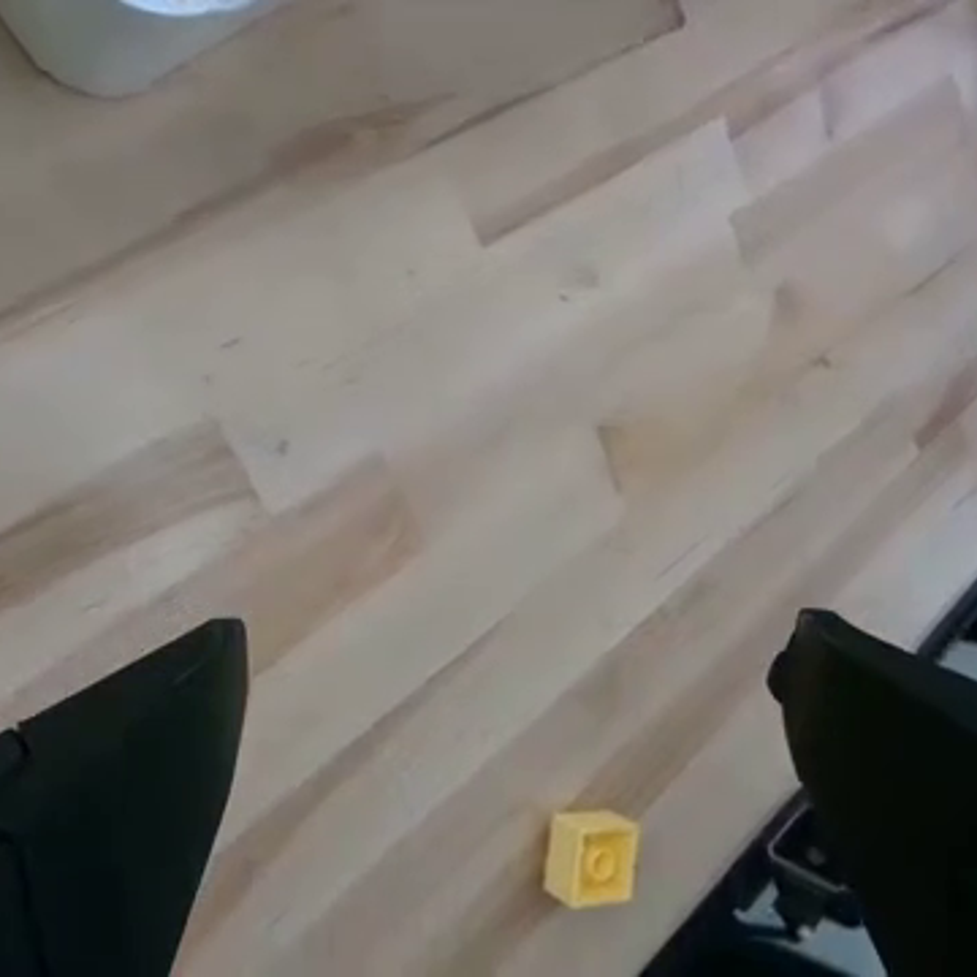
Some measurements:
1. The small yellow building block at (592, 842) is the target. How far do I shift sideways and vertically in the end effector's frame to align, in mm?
55 to the right / 203 down
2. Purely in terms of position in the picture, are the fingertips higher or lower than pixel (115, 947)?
higher
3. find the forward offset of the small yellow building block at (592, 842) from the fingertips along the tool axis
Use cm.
19.6
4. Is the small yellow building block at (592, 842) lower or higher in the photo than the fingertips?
lower
